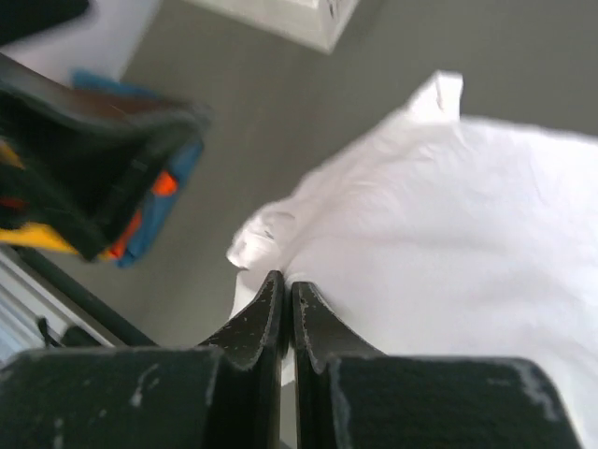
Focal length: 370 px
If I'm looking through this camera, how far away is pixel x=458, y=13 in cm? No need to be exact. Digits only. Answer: 43
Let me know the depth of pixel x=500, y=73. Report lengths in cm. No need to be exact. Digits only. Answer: 41
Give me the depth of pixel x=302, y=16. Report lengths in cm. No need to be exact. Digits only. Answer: 41
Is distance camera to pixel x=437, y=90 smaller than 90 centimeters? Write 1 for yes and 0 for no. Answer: 1
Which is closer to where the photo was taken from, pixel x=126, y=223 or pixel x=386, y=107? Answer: pixel x=126, y=223
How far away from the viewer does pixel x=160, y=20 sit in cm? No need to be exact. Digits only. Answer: 54
